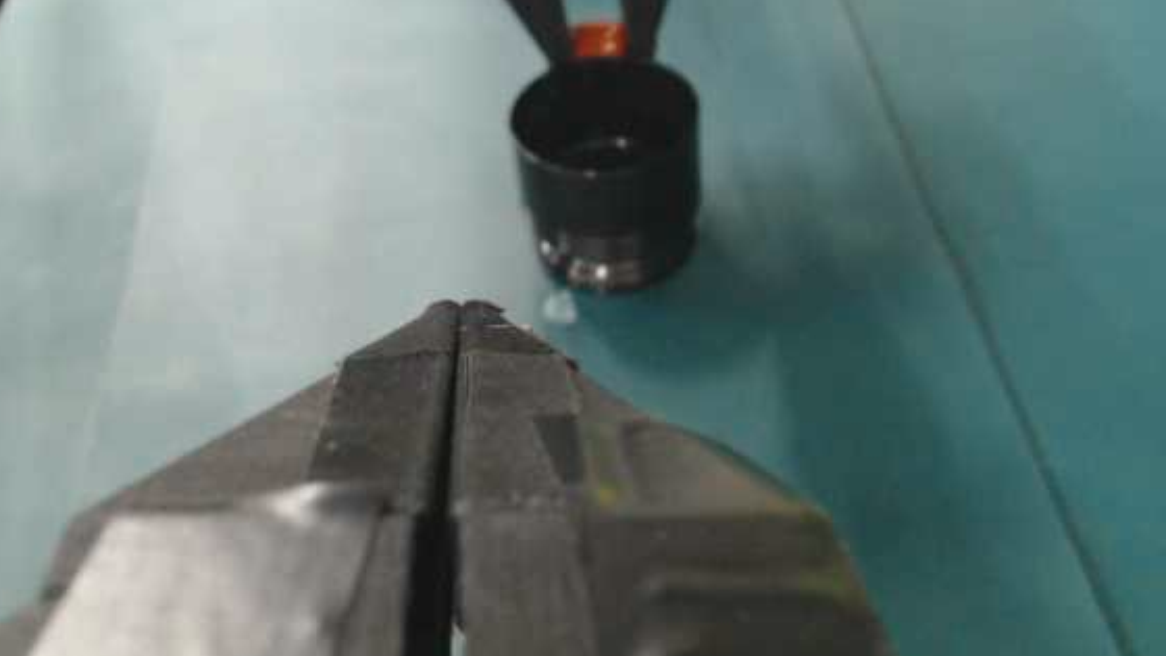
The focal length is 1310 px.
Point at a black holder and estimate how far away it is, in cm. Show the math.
Pixel: (604, 128)
Edges: (603, 58), (610, 289)
Size in pixels = √((610 − 603)² + (289 − 58)²) = 231 px
True size ≈ 8.7 cm
Depth = focal length × true size / size in pixels = 1310 × 8.7 / 231 = 49.3 cm
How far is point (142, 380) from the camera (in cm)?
50.7
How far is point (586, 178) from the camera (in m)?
0.45
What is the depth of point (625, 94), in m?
0.49
